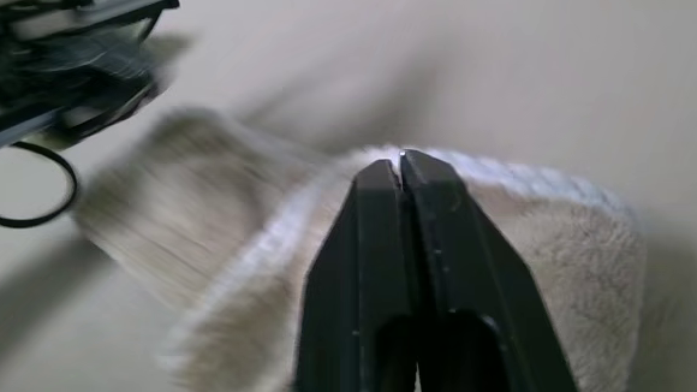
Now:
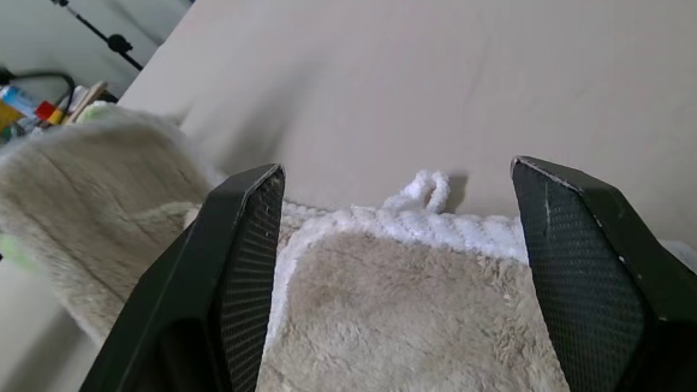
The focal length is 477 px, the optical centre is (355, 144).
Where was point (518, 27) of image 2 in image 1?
[556, 53]
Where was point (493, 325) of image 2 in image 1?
hidden
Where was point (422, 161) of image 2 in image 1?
[452, 142]
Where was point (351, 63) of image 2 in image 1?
[389, 39]
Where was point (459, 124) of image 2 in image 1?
[491, 120]
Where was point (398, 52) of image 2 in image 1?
[438, 43]
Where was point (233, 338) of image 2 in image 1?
on the gripper
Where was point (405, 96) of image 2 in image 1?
[441, 83]
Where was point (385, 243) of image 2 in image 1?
hidden
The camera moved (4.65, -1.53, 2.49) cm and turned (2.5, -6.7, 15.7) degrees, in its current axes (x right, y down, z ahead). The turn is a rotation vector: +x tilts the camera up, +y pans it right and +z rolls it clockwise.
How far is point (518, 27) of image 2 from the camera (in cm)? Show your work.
Match in image 1: (556, 53)
Lens distortion: small
With the camera's turn undone = (556, 53) rotated by (-2.5, 6.7, -15.7) degrees = (591, 9)
Disparity in x = 591 − 518 = 73 px
Pixels from centre = 591 − 355 = 236 px
Depth = (focal length × move right − pixels from centre × move ahead) ÷ disparity = (477 × 4.65 − 236 × 2.49) ÷ 73 = (2218.05 − 587.64) ÷ 73 = 1630.41 ÷ 73 = 22.3 cm
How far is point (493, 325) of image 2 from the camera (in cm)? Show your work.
Match in image 1: hidden, so can't triangulate
Depth ≈ 13.6 cm
